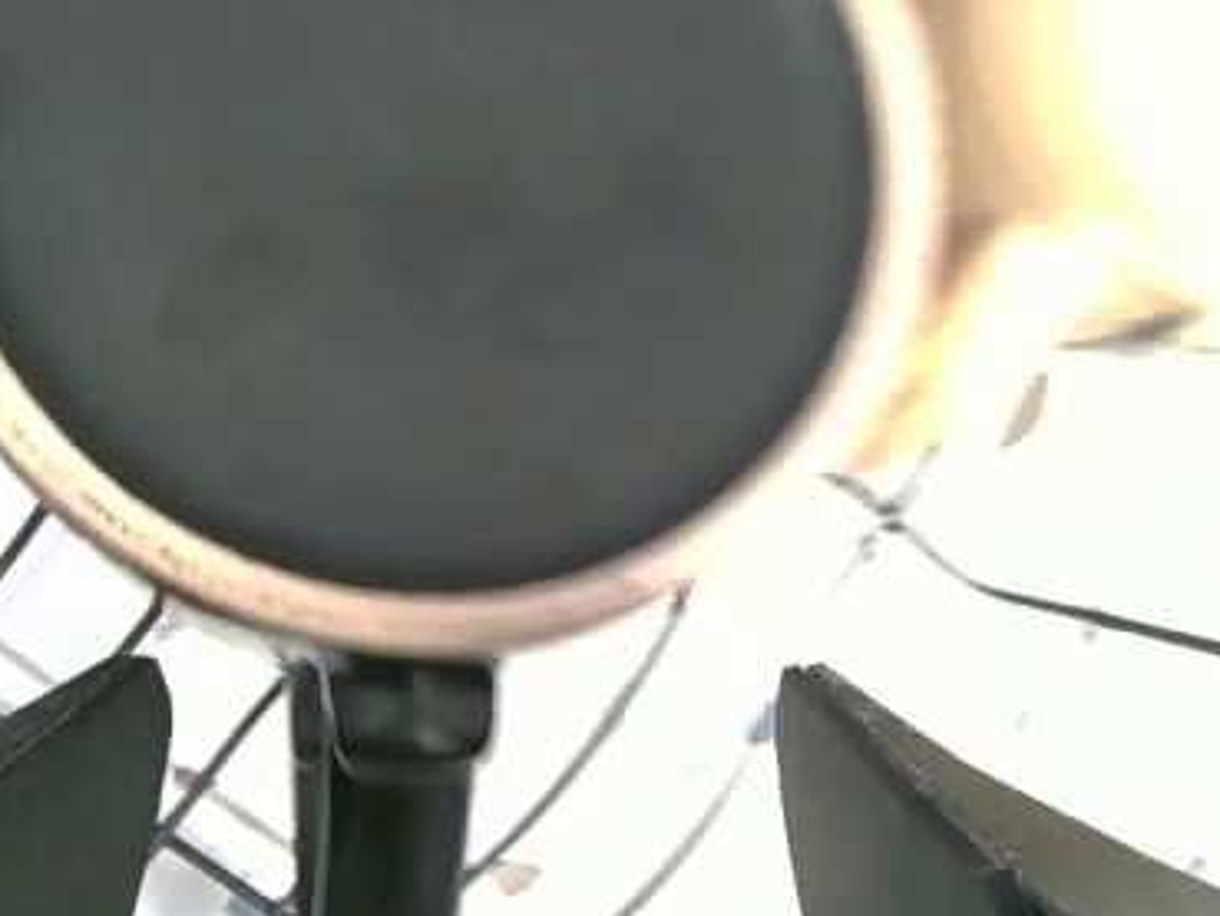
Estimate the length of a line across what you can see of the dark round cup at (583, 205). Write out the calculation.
Real size ≈ 9.8 cm
Edges: (40, 494), (913, 30)
Size in the image = sqrt((913 - 40)^2 + (494 - 30)^2) = 989 px
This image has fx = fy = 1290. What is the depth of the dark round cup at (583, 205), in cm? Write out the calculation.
Depth = focal length * real size / size in the image = 1290 * 9.8 / 989 = 12.8 cm
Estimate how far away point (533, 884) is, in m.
0.273
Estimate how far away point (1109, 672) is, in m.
0.300
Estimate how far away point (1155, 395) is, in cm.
30.1
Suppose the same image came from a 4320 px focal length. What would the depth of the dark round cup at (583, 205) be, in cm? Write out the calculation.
Depth = focal length * real size / size in the image = 4320 * 9.8 / 989 = 42.8 cm
